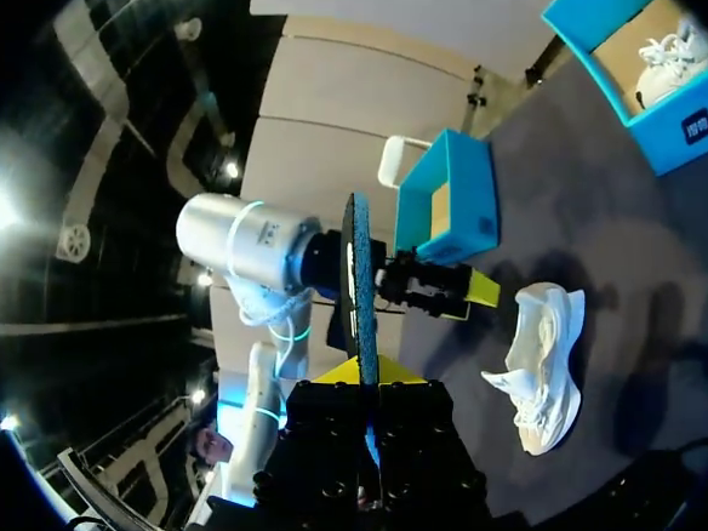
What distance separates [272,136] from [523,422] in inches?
89.68

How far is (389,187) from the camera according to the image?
2.078 metres

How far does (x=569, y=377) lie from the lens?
253 millimetres

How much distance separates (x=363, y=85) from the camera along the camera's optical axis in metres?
1.769

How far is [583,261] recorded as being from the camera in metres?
0.288

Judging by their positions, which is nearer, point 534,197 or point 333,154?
point 534,197

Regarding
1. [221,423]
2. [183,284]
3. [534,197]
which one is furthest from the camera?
[183,284]

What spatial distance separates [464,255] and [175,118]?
199.29 inches

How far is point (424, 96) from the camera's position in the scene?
1.835m

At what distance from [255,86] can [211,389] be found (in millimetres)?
7242

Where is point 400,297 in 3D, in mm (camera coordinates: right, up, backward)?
(49, -34, -267)

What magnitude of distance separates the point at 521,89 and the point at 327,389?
2154 mm

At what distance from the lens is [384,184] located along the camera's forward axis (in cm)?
200.5

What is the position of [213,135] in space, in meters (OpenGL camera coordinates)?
(-2.917, 2.637, -4.173)

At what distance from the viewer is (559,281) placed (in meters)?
0.339

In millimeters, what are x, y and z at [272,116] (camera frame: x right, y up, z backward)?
(-710, 1243, -1816)

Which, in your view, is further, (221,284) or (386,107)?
(386,107)

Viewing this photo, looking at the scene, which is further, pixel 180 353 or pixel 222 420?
pixel 180 353

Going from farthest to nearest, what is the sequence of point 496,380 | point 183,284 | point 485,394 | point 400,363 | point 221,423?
point 183,284 > point 221,423 > point 400,363 > point 485,394 > point 496,380

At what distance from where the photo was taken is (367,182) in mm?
2053

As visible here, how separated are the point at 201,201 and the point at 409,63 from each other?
7.557ft

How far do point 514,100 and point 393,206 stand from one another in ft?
4.527

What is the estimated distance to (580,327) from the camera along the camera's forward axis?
270mm
